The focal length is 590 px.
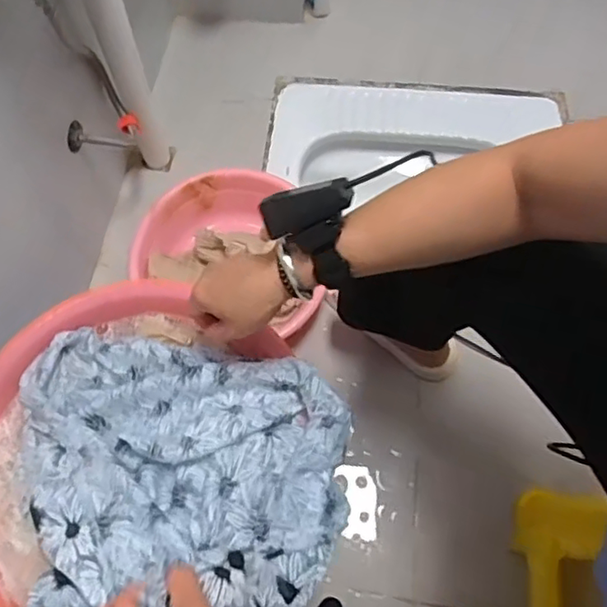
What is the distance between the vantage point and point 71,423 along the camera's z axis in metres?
0.592

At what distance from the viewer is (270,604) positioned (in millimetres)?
484

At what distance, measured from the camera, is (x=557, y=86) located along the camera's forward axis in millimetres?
1266

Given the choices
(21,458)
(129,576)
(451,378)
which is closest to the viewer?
(129,576)

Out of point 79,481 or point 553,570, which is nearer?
point 79,481

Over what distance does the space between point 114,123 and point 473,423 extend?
69.2cm

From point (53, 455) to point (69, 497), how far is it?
5.2 centimetres

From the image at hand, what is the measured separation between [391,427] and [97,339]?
0.449 meters

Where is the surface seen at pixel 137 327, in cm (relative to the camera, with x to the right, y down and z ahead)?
(-18.1, 2.2, 64.1)

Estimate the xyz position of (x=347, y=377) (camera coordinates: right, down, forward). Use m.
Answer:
(0.058, 0.100, 0.904)

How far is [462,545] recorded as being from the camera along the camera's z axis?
0.849 metres

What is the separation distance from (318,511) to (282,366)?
123 mm

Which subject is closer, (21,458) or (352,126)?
(21,458)

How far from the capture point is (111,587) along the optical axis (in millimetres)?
513

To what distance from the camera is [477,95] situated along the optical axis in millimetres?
1101

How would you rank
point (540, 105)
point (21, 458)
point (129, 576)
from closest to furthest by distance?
point (129, 576) < point (21, 458) < point (540, 105)

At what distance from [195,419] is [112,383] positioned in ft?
0.379

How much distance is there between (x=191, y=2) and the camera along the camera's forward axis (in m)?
1.174

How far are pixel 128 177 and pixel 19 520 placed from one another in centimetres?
62.5

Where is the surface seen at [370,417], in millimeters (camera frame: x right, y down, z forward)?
(89, 152, 896)

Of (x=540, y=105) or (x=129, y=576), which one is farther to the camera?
(x=540, y=105)

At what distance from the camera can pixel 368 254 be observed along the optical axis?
452 mm

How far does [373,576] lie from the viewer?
82.4cm
